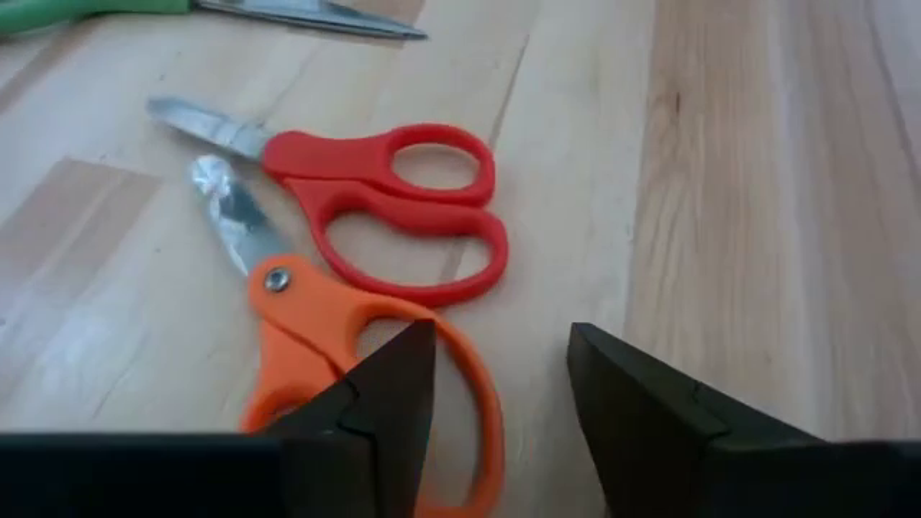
- whats the distance gripper tips -> the red scissors seen at (340,179)
Tell me briefly.
- 6.7 centimetres away.
- Give the vertical distance between the gripper's pointing direction and the orange-handled scissors seen at (314,311) in the hand-mounted camera view. Answer in a sentence.
- Move 0.4 centimetres up.
- how far forward must the claw go to be level with the orange-handled scissors seen at (314,311)
Tell me briefly.
- Still 0.9 centimetres.
